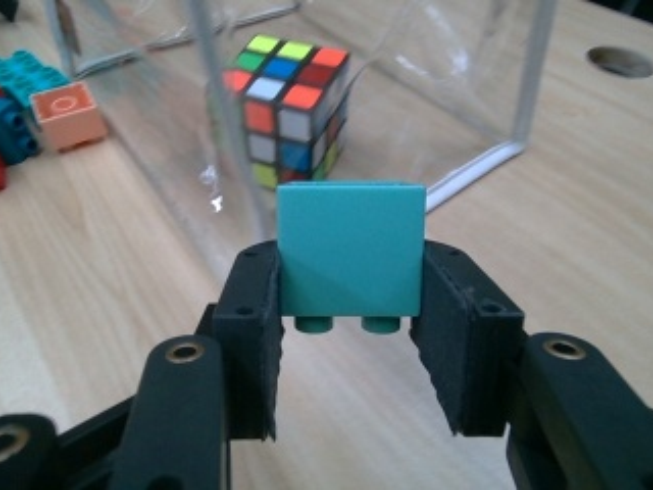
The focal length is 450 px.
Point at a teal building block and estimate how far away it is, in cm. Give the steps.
Location: (349, 248)
Endpoints: (278, 250), (421, 250)
Apparent span = 421 - 278 = 143 px
True span: about 3.0 cm
Depth = focal length * true span / apparent span = 450 * 3.0 / 143 = 9.4 cm
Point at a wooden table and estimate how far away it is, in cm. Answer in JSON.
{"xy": [615, 235], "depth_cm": 23.0}
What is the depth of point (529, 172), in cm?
25.9
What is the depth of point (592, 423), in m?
0.05
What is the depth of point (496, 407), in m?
0.07
